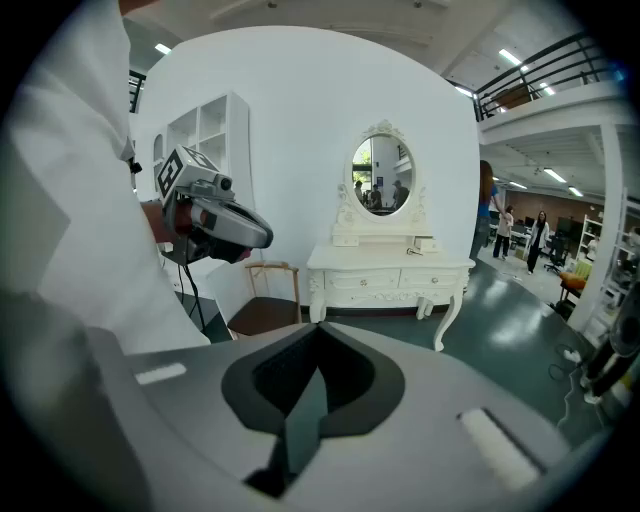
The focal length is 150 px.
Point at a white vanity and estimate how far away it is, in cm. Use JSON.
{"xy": [372, 264], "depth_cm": 77.7}
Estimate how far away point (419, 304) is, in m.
1.291
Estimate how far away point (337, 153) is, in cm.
101.2
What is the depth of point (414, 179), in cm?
96.6
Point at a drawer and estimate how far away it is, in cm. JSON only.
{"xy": [356, 280], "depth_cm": 80.2}
